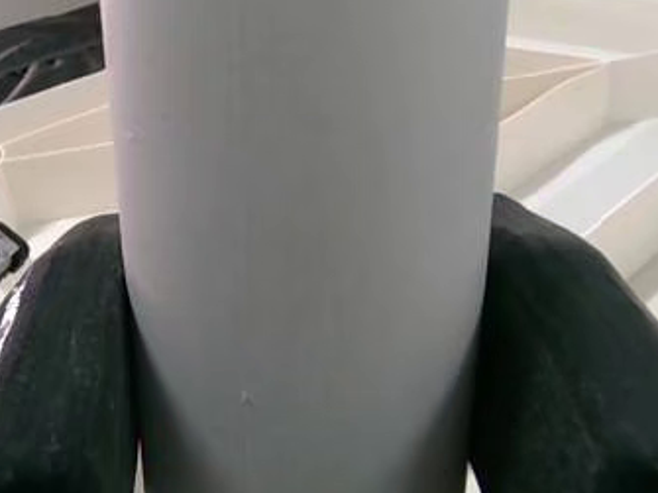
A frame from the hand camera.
Prompt: What depth does the camera see point (x=289, y=385) at? Answer in meters. Digits only.
Response: 0.067

Prompt: Can you tell how far point (x=54, y=399) is from the camera? Answer in meters. Digits only.
Response: 0.060

Prompt: Q: distance between point (x=505, y=256) and point (x=513, y=454)? Answer in meters. Digits only.
Response: 0.017

Prompt: Along the viewing direction, how far away is point (x=79, y=277)? Answer in meters. Digits only.
Response: 0.070

Prompt: Estimate the camera's range to point (x=513, y=454). Answer in meters. Digits only.
Response: 0.072

Prompt: Say the depth of point (x=10, y=348). Answer in meters. Digits only.
Response: 0.063

